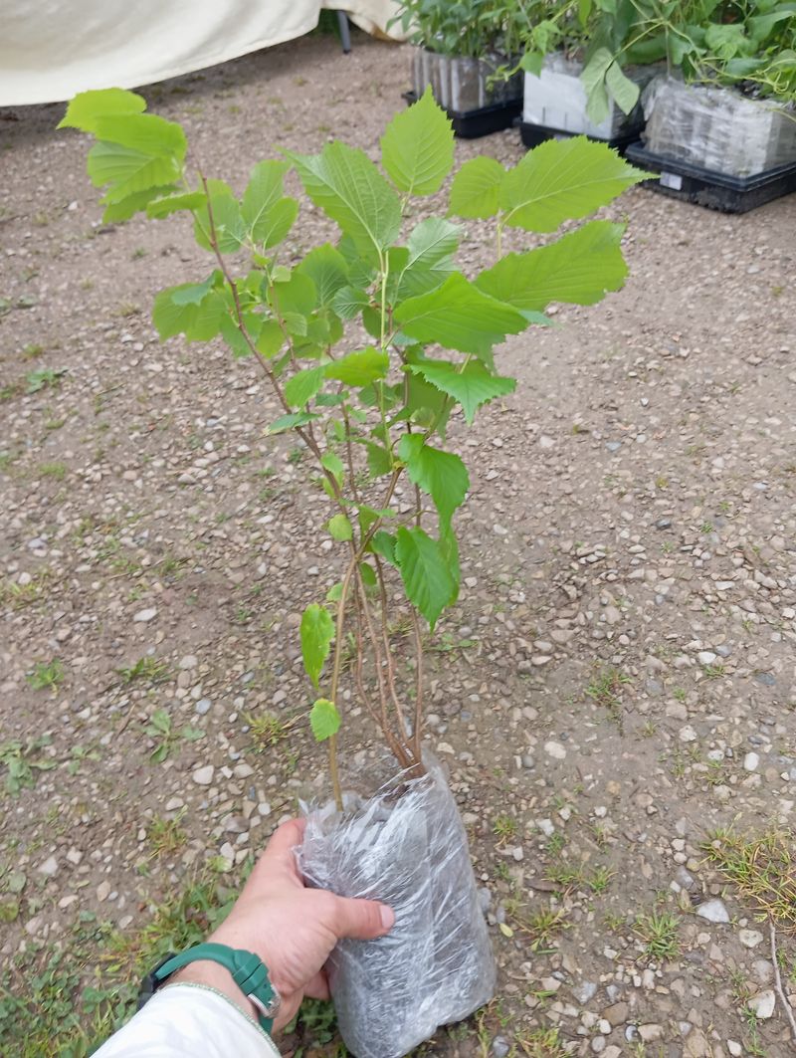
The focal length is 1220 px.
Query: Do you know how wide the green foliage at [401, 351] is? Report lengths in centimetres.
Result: 37.4cm.
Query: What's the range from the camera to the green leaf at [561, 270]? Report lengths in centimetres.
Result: 68.9cm.
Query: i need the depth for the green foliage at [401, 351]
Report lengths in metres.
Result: 0.765m.
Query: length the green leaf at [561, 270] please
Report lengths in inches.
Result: 3.2in.
